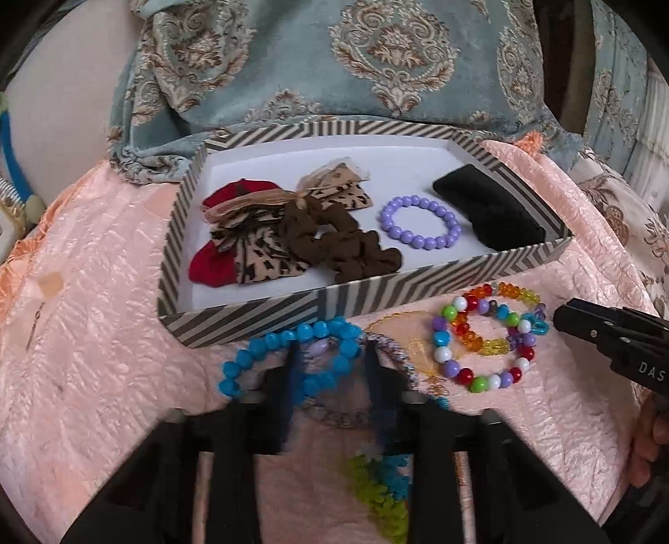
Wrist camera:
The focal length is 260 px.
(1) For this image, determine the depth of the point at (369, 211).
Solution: 20.9cm
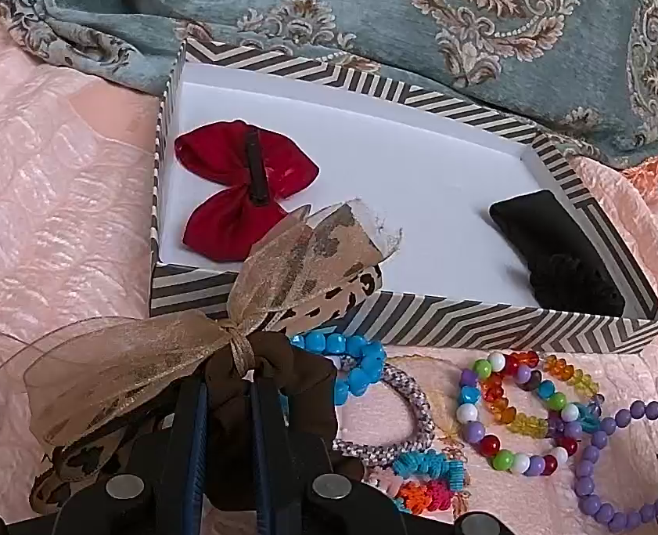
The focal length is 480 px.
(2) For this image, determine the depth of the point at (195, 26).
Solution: 37.7cm
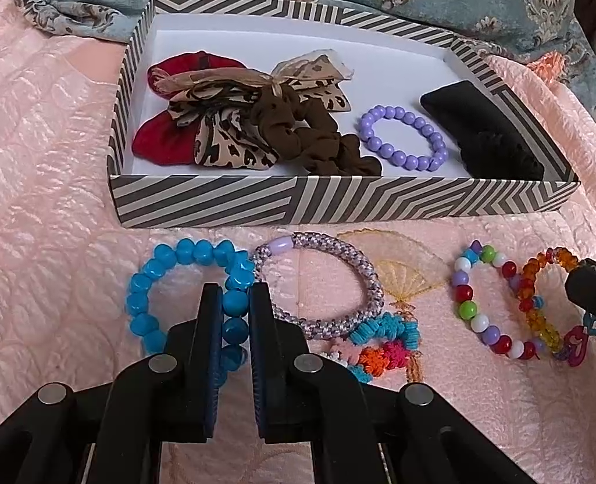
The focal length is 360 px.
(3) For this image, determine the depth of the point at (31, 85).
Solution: 17.5cm
